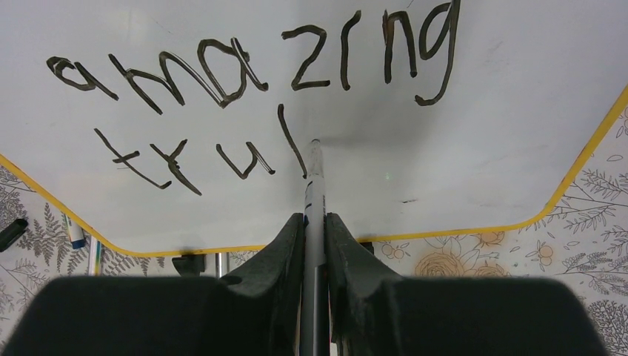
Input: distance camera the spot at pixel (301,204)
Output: Approx. 0.221 metres.
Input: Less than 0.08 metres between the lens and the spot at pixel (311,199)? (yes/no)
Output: No.
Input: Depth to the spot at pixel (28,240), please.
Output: Approx. 0.316 metres.
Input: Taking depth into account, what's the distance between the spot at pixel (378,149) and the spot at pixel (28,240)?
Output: Approx. 0.358 metres.
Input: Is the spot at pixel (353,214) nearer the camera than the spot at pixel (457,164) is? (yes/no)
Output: No.
